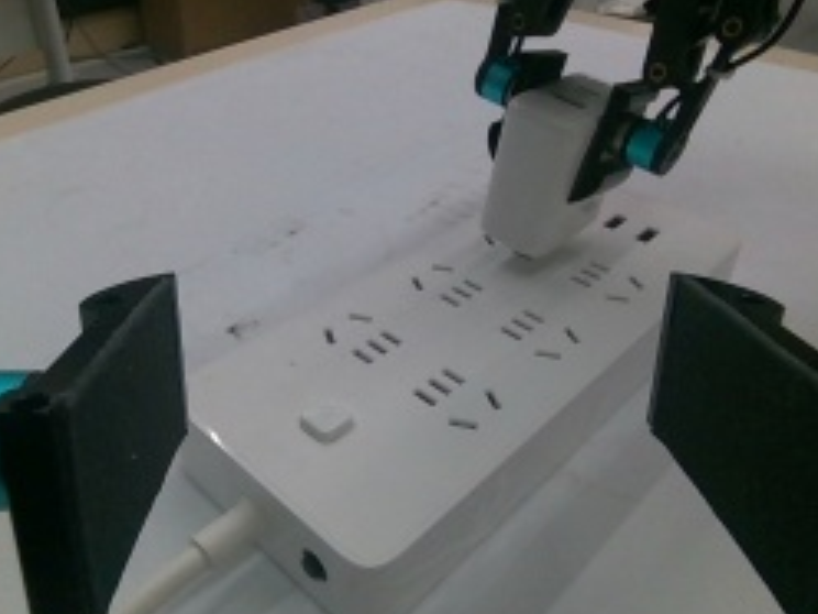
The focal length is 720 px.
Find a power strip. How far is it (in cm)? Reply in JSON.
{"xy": [387, 420], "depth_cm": 20.1}
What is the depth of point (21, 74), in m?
2.339
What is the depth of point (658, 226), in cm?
28.7
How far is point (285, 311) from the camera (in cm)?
29.1
